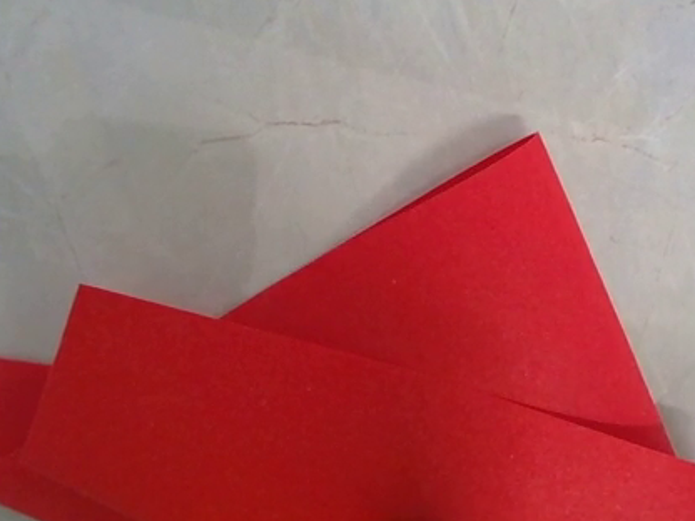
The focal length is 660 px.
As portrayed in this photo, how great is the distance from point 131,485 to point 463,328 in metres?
0.045

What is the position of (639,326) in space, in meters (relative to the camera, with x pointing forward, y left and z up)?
(0.100, -0.046, -0.010)

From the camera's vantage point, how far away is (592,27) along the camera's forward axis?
0.094 m

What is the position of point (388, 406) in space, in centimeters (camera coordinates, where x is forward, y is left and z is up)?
(8.3, -0.5, -1.9)

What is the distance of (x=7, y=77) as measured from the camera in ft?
0.240

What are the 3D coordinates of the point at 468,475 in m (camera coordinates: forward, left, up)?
(0.087, -0.017, -0.030)

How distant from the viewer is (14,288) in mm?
74

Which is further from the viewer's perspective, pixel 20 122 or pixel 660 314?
pixel 660 314

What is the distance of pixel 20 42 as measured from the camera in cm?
7.3

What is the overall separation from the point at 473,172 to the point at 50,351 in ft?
0.185

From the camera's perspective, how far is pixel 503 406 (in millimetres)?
88

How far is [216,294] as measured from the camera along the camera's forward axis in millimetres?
81

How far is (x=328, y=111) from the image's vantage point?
0.083 metres

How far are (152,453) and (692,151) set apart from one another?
0.090 m

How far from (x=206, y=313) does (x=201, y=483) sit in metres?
0.020

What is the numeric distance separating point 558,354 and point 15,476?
0.071 m

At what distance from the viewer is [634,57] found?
0.096 meters

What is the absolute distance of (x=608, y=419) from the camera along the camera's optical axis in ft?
0.315

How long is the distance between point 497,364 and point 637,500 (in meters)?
0.032
